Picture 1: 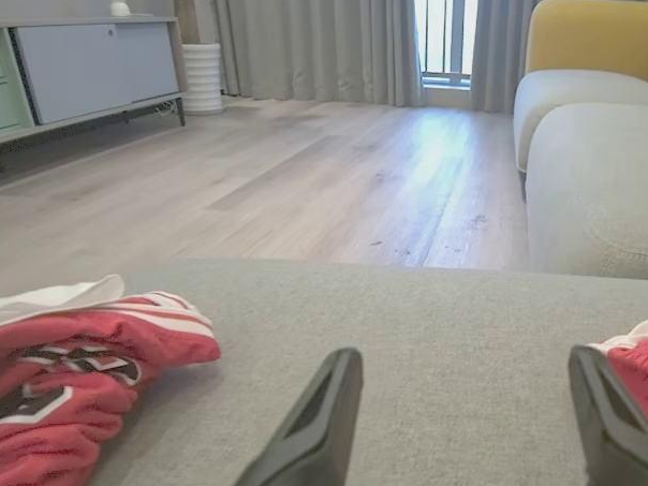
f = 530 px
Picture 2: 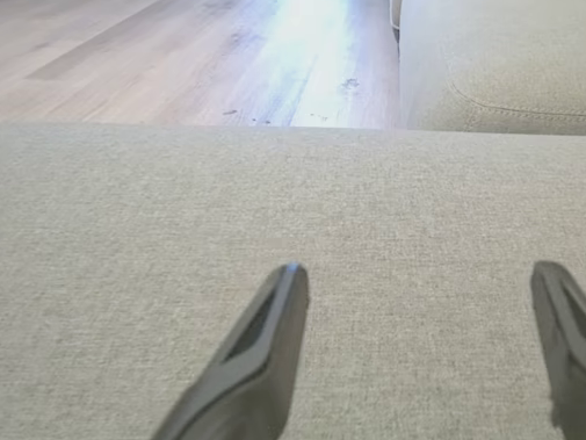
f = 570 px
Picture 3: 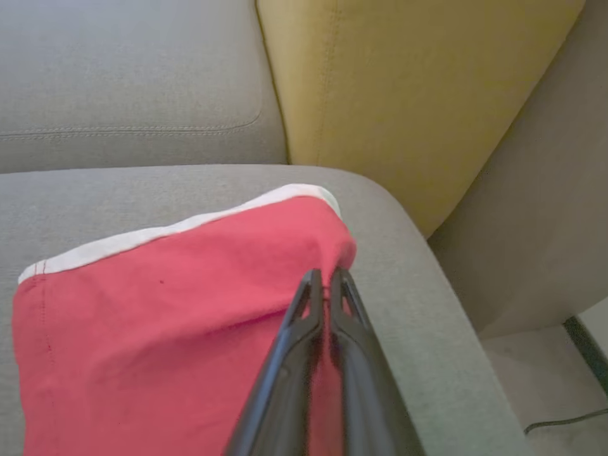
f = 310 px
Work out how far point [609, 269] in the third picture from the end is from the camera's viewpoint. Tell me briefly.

1.8 ft.

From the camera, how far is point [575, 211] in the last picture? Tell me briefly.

Around 1.2 ft.

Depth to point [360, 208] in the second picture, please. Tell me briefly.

Estimated at 0.9 ft.

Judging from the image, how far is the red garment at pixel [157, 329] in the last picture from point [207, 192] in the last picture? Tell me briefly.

Looks like 0.6 ft.

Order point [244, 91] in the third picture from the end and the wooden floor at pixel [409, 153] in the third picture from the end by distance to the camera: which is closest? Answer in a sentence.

The wooden floor at pixel [409, 153] in the third picture from the end is nearer the lens.

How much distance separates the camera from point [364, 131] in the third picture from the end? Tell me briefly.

Looks like 9.5 ft.

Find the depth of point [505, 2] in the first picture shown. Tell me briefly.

Looks like 10.8 ft.

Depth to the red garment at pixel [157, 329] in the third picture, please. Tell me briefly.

About 0.5 ft.

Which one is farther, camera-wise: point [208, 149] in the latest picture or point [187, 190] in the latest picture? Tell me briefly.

That's point [208, 149] in the latest picture.

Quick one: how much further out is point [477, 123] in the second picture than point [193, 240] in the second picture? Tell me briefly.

The gap is 0.9 ft.

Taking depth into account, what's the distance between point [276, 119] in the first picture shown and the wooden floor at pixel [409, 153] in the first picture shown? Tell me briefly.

They're about 3.3 ft apart.

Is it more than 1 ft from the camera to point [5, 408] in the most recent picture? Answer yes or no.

no

